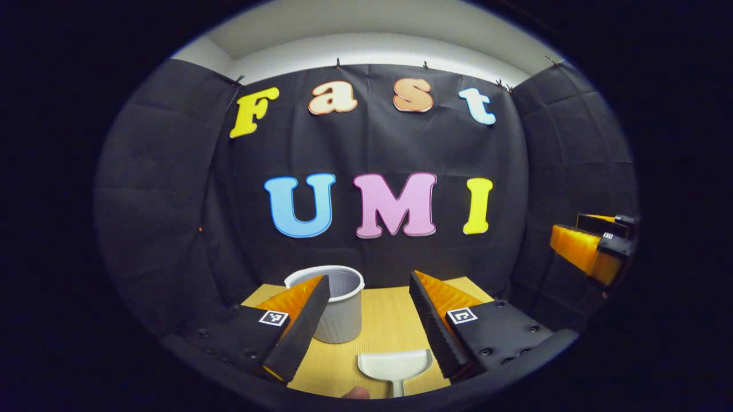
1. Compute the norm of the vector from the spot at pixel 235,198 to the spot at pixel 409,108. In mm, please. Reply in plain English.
It comes to 642 millimetres.
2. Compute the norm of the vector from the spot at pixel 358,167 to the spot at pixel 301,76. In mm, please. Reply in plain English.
It comes to 420 millimetres.
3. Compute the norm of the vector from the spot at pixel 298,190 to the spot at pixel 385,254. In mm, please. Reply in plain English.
It comes to 334 millimetres.
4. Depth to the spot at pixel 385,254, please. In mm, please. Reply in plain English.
Looks like 526 millimetres.
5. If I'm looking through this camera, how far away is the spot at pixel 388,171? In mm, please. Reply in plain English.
Somewhere near 479 millimetres.
